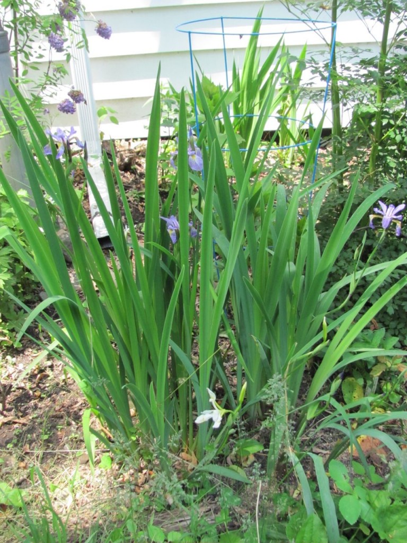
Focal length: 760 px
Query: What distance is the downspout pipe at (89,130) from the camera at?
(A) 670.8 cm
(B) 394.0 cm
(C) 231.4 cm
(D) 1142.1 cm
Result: (C) 231.4 cm
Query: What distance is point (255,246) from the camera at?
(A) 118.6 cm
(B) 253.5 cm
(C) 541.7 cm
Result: (A) 118.6 cm
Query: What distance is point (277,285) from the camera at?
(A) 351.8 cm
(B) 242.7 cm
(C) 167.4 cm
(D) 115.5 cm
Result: (D) 115.5 cm
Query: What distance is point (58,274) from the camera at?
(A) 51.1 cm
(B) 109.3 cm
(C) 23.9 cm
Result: (B) 109.3 cm
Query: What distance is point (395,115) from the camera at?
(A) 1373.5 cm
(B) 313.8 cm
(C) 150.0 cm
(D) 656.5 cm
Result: (C) 150.0 cm
